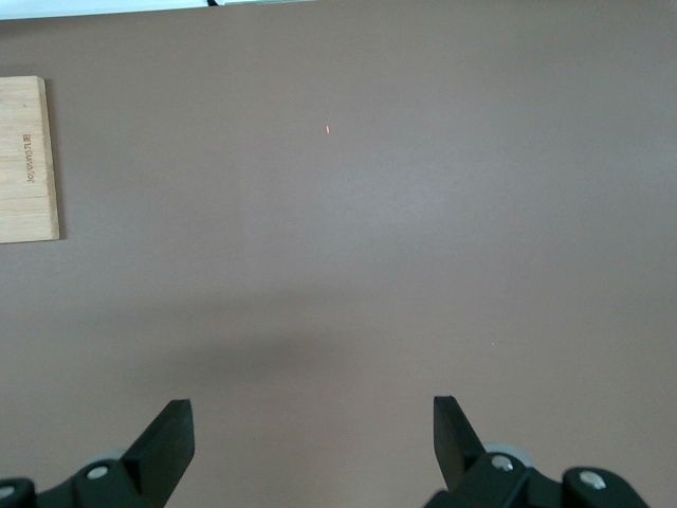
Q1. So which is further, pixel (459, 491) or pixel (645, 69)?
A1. pixel (645, 69)

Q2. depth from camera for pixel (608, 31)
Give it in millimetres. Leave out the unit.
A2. 609

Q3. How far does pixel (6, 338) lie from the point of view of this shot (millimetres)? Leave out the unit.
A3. 621

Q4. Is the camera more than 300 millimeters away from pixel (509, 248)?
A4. yes

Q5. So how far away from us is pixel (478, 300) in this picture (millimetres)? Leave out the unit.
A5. 628

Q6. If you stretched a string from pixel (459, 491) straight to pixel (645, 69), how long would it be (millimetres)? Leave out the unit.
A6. 756

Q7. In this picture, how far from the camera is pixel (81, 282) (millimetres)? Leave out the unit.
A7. 618

